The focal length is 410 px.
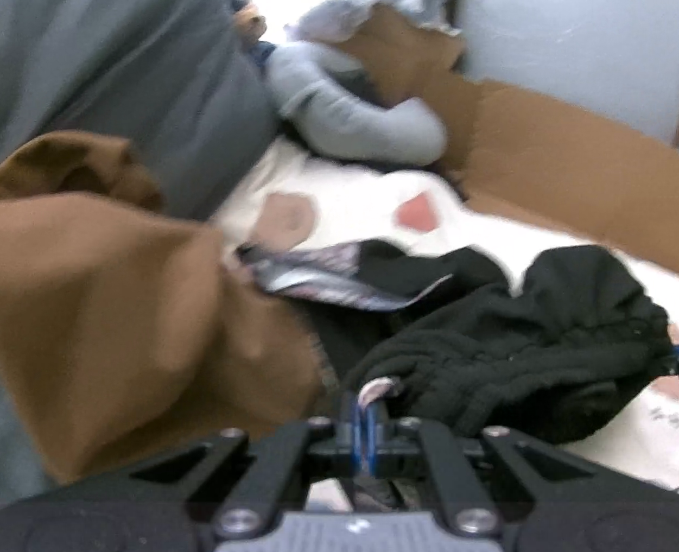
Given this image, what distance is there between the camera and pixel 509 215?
26.01 inches

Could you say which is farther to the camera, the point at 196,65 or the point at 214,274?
the point at 196,65

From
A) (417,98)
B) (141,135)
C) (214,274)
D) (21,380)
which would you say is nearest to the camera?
(21,380)

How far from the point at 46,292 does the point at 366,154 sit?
0.45 m

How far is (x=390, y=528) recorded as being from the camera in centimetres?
5.2

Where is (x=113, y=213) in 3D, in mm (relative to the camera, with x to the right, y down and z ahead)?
(-129, -37, 202)

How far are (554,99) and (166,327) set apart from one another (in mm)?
641

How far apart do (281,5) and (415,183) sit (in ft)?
1.27

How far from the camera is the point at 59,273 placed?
6.20 inches

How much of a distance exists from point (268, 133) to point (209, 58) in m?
0.13

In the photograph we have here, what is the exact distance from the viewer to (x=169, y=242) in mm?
222

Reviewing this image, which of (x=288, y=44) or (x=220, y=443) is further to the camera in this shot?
(x=288, y=44)

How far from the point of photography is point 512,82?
1.902 feet

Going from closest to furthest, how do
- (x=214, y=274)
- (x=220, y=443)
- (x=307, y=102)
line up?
(x=220, y=443)
(x=214, y=274)
(x=307, y=102)

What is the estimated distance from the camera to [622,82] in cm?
48.5

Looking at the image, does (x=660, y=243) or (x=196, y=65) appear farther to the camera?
(x=660, y=243)

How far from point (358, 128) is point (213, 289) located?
0.35 m

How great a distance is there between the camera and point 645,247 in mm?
569

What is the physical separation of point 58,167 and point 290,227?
0.28 m

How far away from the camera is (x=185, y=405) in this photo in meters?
0.21

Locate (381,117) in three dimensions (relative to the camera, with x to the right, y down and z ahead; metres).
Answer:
(0.055, -0.215, 0.513)

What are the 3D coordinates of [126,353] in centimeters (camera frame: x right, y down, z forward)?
(-10.7, 3.7, 17.9)

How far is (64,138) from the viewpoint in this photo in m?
0.23
